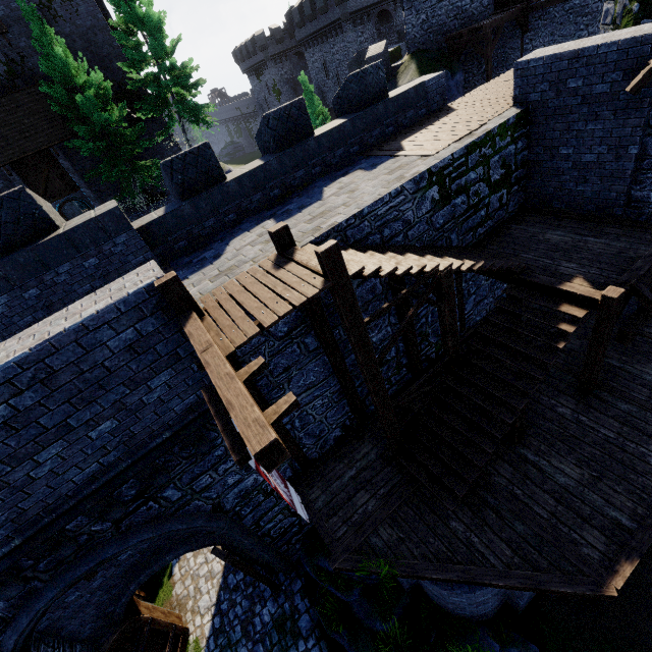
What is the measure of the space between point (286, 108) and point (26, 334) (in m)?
8.06

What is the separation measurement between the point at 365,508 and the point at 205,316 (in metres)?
6.31

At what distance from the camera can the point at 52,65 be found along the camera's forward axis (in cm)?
1764

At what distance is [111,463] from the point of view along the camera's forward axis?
18.8ft

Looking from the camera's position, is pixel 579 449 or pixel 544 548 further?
pixel 579 449

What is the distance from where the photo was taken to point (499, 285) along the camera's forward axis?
37.6 ft

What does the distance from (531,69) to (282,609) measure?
56.0 feet

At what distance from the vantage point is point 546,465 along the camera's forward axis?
7.68 m

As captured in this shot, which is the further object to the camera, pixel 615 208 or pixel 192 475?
pixel 615 208

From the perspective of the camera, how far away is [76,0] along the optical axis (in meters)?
21.7

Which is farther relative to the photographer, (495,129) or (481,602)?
(495,129)

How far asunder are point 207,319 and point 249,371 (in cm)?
168

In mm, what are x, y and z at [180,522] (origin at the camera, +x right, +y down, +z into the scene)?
(-3387, 4575, 7605)

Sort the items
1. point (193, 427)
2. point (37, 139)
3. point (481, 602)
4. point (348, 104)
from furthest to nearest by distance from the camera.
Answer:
point (37, 139) → point (348, 104) → point (481, 602) → point (193, 427)

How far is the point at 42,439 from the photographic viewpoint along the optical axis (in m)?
4.96

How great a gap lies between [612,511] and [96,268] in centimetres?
1233

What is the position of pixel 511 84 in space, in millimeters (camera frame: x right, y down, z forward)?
(6126, -7973, 10742)

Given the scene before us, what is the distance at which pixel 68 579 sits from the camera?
6.51 meters

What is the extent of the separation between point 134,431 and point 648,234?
469 inches

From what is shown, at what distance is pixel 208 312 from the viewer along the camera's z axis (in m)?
5.76

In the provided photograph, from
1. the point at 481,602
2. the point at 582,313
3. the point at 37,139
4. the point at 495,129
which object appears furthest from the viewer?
the point at 37,139

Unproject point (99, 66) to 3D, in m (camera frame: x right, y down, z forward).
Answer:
(-16.33, -18.68, 23.48)

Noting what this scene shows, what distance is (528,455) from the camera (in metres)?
7.94
